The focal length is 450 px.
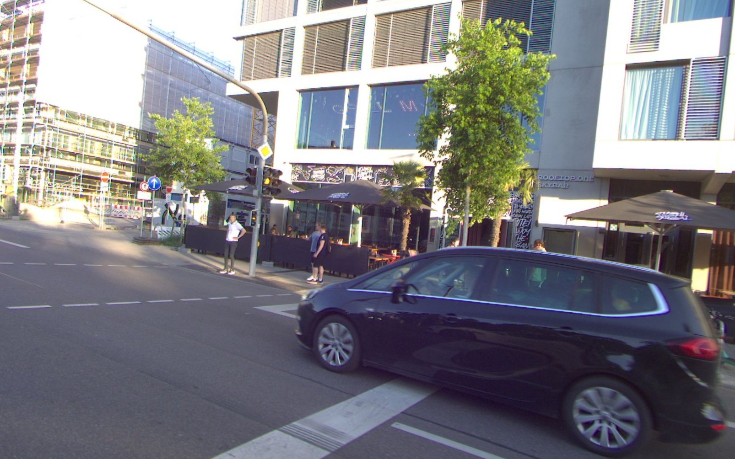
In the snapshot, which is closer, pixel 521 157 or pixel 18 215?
pixel 521 157

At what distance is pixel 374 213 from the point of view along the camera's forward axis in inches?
957

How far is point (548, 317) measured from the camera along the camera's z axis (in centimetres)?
417

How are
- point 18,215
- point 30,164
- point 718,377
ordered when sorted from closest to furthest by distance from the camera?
point 718,377 < point 18,215 < point 30,164

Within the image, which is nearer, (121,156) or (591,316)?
(591,316)

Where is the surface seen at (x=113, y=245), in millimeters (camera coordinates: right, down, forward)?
(-10870, 677, 19032)

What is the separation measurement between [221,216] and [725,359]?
110 feet

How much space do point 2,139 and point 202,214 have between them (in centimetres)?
3184

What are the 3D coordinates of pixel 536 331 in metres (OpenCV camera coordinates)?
(1.53, 0.89, 4.13)

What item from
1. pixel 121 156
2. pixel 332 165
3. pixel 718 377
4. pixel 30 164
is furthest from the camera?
pixel 121 156

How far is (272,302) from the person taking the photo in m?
9.93

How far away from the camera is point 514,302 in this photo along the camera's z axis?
4345 millimetres

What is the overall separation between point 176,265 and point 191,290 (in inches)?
214

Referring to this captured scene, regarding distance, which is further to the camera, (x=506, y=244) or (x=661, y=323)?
(x=506, y=244)

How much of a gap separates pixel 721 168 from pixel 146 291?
1573cm

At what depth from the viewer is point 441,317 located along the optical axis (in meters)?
4.50

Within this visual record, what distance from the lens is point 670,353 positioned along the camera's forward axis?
144 inches

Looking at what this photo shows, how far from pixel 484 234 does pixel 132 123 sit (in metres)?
43.2

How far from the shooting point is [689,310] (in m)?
3.72

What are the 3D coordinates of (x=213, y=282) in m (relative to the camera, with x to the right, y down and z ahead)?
(-4.21, 1.39, 12.16)

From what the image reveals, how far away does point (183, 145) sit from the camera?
22.0 m

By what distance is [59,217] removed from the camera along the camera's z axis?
31144 millimetres

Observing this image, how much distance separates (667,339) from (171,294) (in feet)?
27.9
